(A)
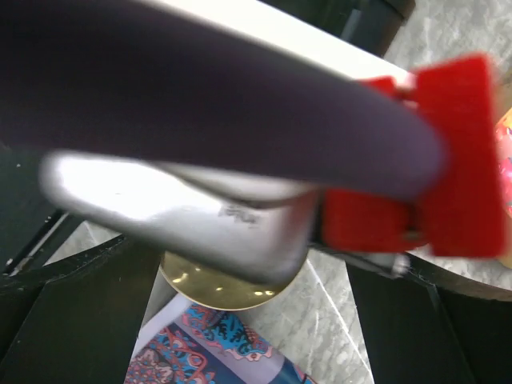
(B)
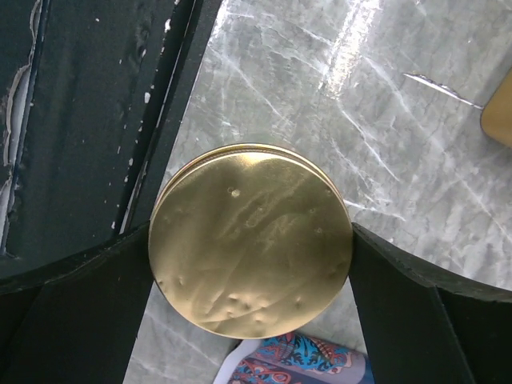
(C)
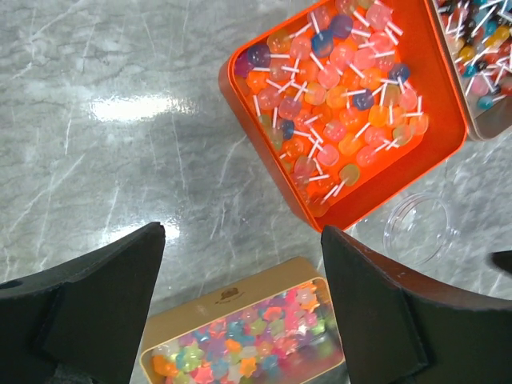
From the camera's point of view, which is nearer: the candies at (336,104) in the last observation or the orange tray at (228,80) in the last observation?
orange tray
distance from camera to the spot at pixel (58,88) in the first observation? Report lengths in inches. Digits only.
1.2
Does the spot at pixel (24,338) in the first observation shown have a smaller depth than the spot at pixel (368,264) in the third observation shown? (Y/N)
Y.
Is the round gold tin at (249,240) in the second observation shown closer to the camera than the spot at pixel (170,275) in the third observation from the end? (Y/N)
Y.
